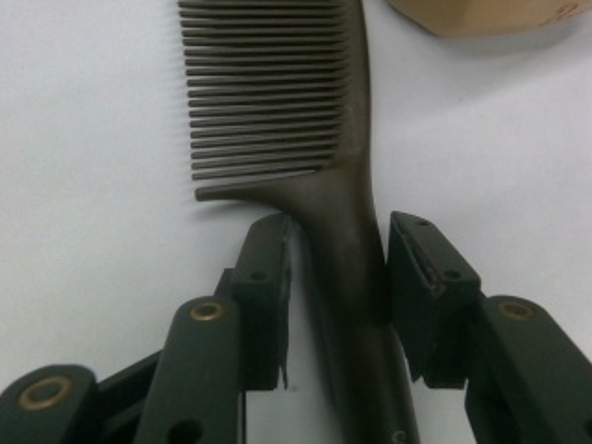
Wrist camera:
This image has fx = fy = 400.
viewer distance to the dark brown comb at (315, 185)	0.087 metres
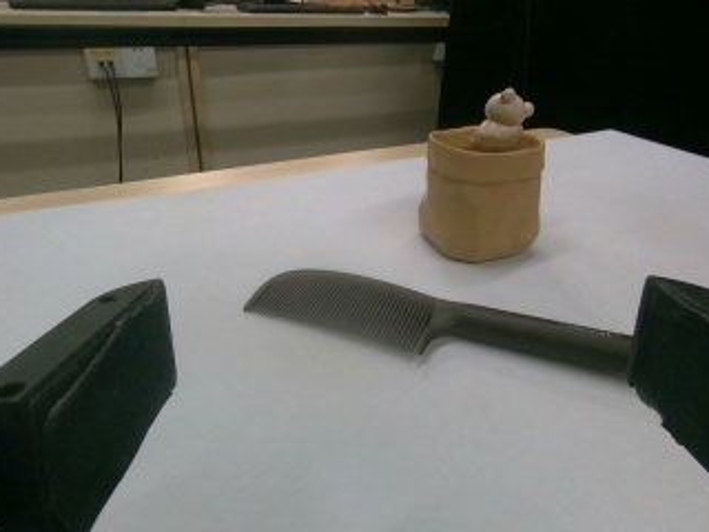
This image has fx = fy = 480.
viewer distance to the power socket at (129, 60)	1.261 metres
